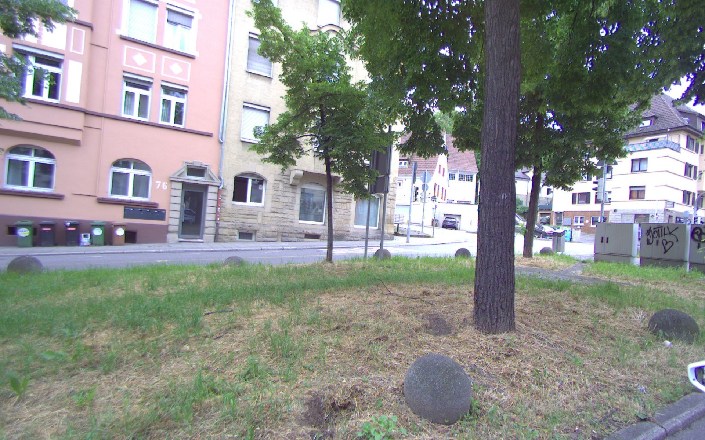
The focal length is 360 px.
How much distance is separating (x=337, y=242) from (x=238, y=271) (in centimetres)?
1118

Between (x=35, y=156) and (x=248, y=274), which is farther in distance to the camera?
(x=35, y=156)

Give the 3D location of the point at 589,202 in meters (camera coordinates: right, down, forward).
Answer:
(31.28, -2.60, 48.17)

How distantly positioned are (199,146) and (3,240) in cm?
766

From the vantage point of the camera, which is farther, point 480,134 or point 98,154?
point 98,154

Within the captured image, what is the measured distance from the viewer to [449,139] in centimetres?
609

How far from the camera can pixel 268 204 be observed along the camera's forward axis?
17967 millimetres

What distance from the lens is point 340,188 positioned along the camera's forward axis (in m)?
8.76

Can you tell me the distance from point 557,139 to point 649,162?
132 feet

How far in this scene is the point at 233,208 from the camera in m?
17.2

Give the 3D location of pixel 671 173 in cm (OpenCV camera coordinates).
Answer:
(3514, -530, 4018)

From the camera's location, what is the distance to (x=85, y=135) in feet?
46.8

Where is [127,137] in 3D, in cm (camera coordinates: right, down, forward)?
(-941, -340, 1497)

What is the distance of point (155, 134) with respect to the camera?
15440 mm

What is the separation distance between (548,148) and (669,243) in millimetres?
4601

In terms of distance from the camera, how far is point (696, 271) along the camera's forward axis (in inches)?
348

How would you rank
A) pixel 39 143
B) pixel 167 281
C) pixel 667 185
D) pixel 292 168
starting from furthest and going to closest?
pixel 667 185 → pixel 292 168 → pixel 39 143 → pixel 167 281

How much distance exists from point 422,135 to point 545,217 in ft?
179

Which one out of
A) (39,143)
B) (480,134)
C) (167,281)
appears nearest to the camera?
(480,134)

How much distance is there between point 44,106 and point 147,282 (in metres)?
12.7

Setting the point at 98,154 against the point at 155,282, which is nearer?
the point at 155,282

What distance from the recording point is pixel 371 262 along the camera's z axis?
28.1 feet

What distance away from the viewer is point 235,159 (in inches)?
674
